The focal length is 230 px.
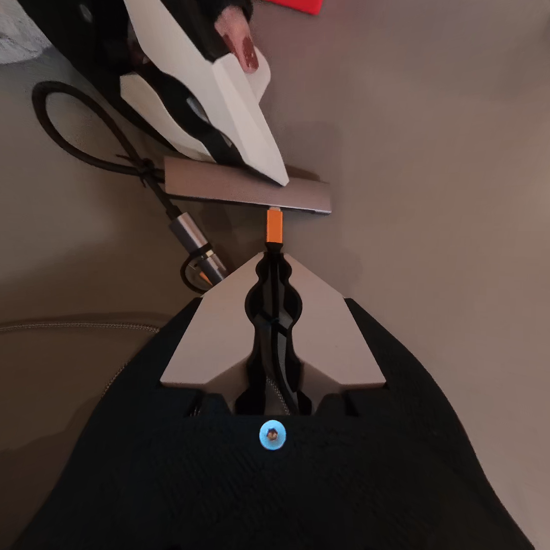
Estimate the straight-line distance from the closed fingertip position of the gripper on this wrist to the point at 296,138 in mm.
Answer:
92

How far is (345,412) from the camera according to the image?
5.8 cm

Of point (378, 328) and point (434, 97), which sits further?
point (434, 97)

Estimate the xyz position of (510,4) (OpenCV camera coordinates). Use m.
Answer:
(0.201, -0.230, 0.196)

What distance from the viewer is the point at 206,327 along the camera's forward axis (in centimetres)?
8.2

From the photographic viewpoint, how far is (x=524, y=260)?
0.550 ft

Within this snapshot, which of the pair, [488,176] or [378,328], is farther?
[488,176]

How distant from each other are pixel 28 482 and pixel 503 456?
29.2 cm

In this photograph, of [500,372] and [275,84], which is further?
[275,84]

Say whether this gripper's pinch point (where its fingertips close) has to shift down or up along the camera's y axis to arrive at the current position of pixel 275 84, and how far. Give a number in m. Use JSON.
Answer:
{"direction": "up", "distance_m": 0.133}

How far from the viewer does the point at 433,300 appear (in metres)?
0.161

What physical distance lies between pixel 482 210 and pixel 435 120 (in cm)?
7.8

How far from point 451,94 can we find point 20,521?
406 millimetres

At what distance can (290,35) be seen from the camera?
0.183 m

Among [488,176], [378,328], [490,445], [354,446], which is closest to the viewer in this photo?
[354,446]

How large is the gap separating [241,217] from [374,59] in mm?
168

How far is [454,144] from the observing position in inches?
6.97

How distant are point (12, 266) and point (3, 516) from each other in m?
0.146

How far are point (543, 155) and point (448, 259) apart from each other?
0.391ft

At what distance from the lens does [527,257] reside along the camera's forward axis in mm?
168

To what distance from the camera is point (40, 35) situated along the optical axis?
0.516 feet

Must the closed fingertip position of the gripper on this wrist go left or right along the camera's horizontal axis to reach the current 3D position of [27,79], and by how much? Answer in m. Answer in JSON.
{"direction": "left", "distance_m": 0.180}

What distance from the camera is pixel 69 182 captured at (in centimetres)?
15.9

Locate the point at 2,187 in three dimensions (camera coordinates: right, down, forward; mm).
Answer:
(-185, -60, 157)

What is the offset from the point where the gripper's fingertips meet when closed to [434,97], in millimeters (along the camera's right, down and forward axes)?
(126, -127, 28)

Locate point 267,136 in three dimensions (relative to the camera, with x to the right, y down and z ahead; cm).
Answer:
(-0.4, -7.4, 12.3)

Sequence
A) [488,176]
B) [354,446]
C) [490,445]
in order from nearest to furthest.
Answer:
[354,446] < [490,445] < [488,176]
